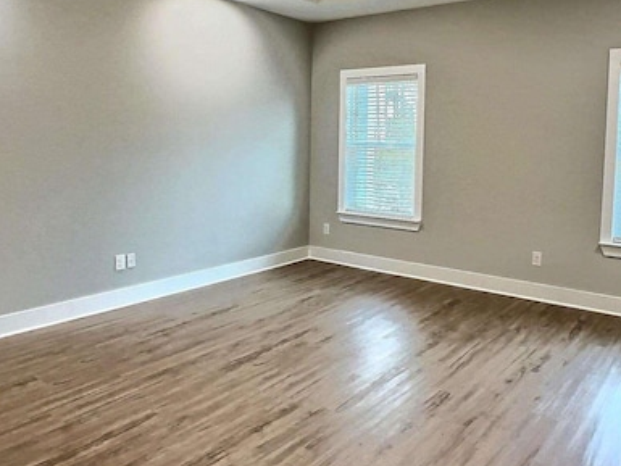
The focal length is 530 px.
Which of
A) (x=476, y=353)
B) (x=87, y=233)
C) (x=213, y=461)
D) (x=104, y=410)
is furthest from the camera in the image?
(x=87, y=233)

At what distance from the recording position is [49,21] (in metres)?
3.78

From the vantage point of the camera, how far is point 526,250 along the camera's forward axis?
4595mm

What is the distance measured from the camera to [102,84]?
163 inches

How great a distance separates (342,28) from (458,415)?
4.23 metres

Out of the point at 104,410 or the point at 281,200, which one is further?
the point at 281,200

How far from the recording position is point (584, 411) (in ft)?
8.98

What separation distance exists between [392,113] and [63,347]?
351 centimetres

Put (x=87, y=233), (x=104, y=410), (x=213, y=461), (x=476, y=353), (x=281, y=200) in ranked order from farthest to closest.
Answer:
(x=281, y=200) > (x=87, y=233) > (x=476, y=353) > (x=104, y=410) > (x=213, y=461)

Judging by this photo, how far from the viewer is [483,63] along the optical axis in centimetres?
461

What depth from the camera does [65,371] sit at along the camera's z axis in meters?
3.34

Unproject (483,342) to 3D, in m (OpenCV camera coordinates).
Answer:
(1.20, 0.75, 3.68)

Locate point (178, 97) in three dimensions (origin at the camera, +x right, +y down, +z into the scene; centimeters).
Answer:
(-113, -118, 464)

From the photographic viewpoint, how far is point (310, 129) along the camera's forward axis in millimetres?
6006

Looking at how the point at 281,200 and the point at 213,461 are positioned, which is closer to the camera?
the point at 213,461

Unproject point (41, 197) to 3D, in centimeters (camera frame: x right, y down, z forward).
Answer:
(-188, -27, 394)

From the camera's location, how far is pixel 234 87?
5.09m

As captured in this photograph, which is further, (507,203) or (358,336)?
(507,203)

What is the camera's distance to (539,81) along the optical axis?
432 centimetres

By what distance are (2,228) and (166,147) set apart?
137 centimetres

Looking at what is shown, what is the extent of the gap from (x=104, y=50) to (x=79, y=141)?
28.1 inches

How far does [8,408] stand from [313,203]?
375cm

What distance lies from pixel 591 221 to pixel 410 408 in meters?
2.47
